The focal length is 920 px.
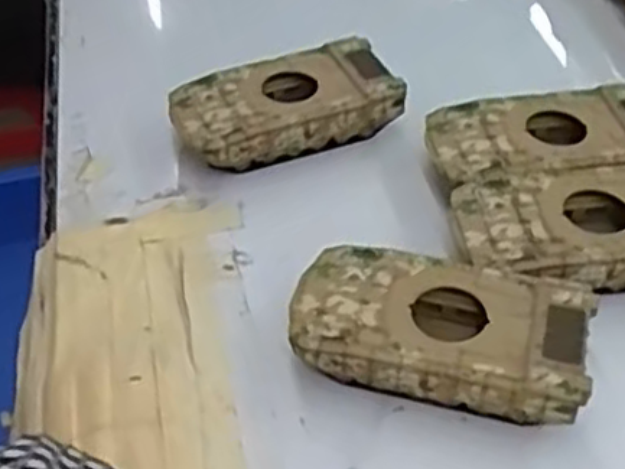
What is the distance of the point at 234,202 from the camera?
38.2cm

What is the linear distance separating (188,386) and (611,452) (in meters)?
0.14

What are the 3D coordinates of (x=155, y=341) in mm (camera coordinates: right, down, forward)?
(-56, 38, 324)

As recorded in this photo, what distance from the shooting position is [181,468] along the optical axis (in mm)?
282

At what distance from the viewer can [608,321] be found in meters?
0.34

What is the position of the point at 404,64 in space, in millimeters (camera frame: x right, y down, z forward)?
(66, -121, 655)

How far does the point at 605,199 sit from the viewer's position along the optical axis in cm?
35.6

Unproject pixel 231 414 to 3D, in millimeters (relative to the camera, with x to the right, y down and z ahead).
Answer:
(-27, 60, 305)

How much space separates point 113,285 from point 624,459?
0.19 m

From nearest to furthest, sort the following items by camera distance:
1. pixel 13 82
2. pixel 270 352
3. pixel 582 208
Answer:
pixel 270 352, pixel 582 208, pixel 13 82

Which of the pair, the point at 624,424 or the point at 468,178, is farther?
the point at 468,178

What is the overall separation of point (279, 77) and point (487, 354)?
175 mm

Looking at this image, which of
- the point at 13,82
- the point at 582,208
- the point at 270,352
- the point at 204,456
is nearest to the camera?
the point at 204,456

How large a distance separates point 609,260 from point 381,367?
9.5 cm

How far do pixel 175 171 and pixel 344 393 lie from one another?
13.3cm

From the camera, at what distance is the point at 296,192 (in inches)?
15.35

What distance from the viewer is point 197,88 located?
0.40m

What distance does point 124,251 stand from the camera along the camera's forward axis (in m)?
0.36

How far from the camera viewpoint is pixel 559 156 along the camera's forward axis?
36.7 cm

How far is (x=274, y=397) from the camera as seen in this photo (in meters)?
0.31

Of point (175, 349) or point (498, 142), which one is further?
point (498, 142)

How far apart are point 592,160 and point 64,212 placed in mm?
214

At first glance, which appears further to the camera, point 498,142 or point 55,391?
point 498,142
